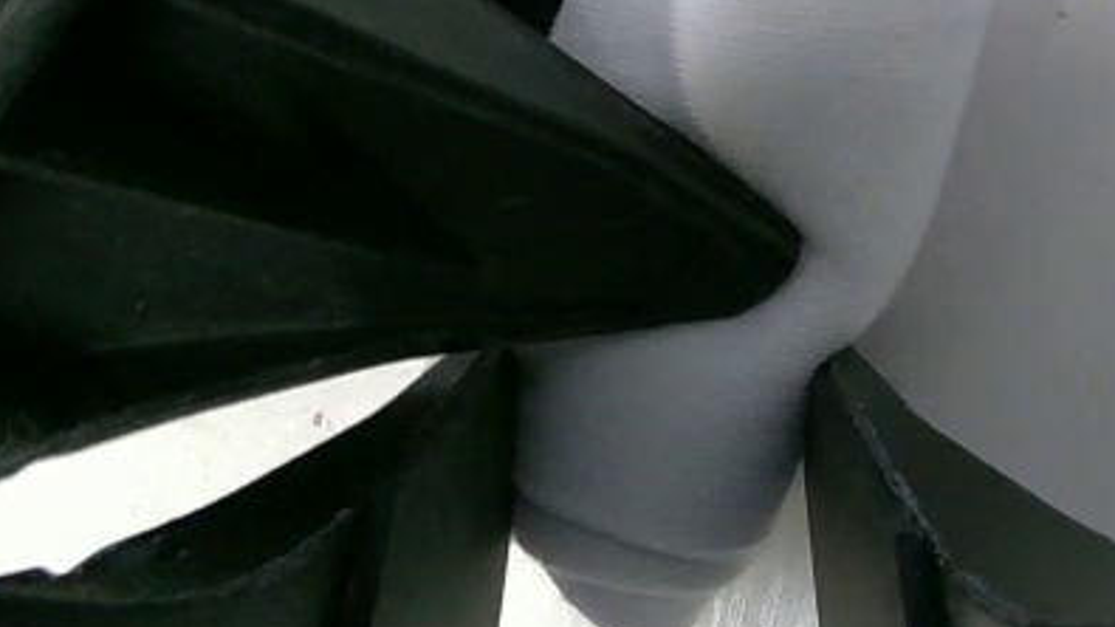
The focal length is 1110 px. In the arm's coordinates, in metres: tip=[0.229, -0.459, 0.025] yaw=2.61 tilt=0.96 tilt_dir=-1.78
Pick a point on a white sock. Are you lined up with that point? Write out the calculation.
White sock: at (786, 74)
Where the gripper would land if lowered straight down: (666, 353)
Gap right in the image ≈ 0.027 m
Gap up in the image ≈ 0.033 m
Image right, in the arm's axes = (cos(yaw), sin(yaw)) = (cos(2.61), sin(2.61)) = (-0.862, 0.507)
Image up, in the arm's axes = (-sin(yaw), cos(yaw)) = (-0.507, -0.862)
Move = gap right × image right + gap up × image up = 0.027 × (-0.862, 0.507) + 0.033 × (-0.507, -0.862) = (-0.040, -0.015) m
Target = tip + move = (0.229, -0.459) + (-0.040, -0.015) = (0.189, -0.474) m
Distance to move = √((-0.040)² + (-0.015)²) = 0.043 m
Lined up (within 0.02 m)? 0.043 ≥ 0.02, so no
